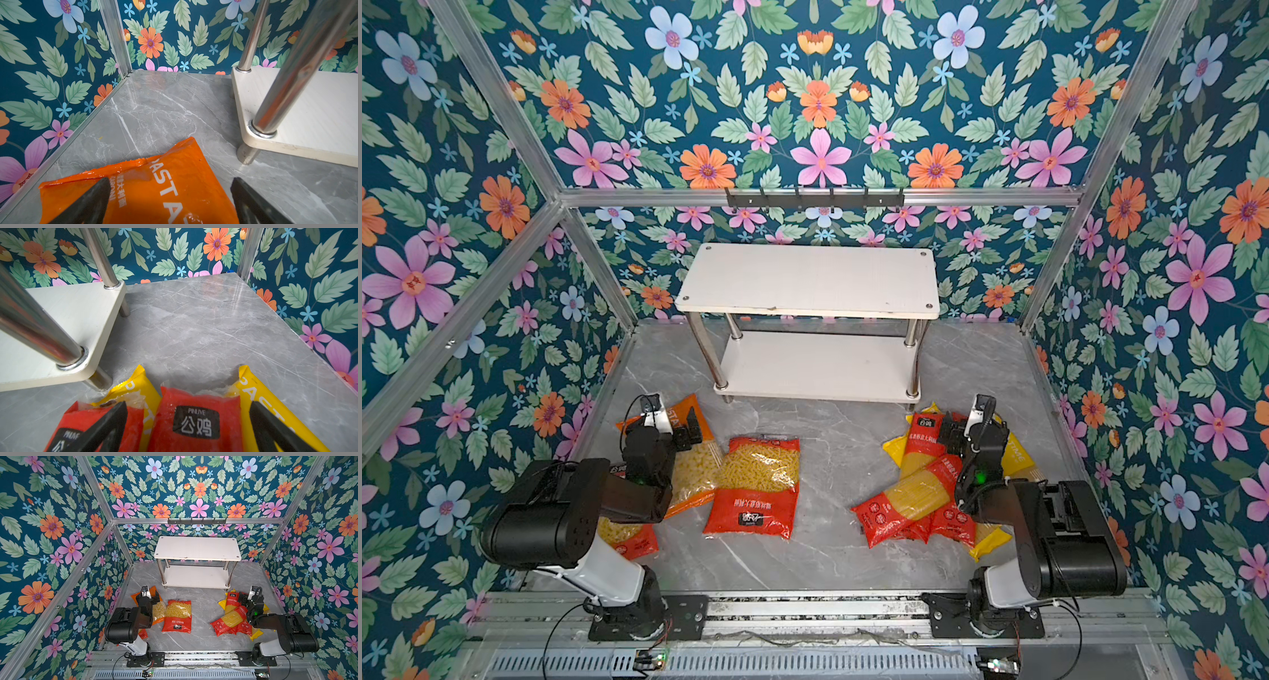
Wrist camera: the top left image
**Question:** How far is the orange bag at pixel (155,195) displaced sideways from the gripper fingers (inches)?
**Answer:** 0.6in to the left

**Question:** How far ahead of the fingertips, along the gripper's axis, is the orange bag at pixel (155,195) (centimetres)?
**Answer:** 0.9cm

